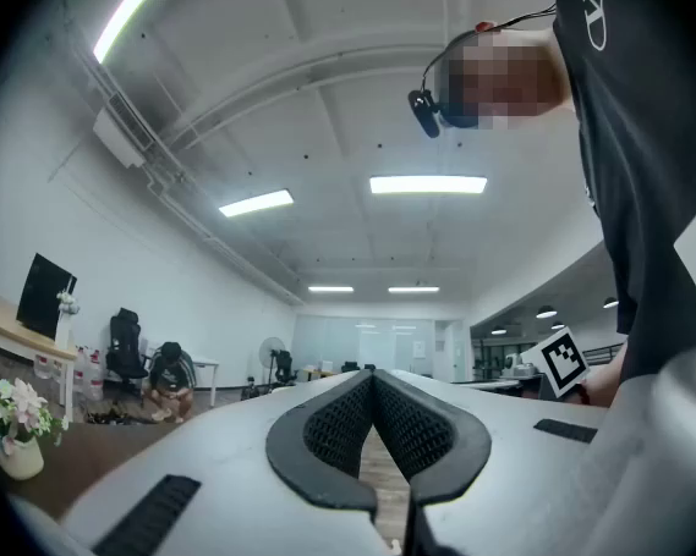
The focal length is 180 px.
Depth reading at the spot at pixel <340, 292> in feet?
roughly 19.9 ft
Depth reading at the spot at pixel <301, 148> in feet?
roughly 7.5 ft
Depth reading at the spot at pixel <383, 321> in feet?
roughly 17.5 ft
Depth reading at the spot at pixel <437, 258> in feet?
roughly 14.8 ft
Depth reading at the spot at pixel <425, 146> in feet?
roughly 6.6 ft
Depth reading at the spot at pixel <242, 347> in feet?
roughly 13.1 ft
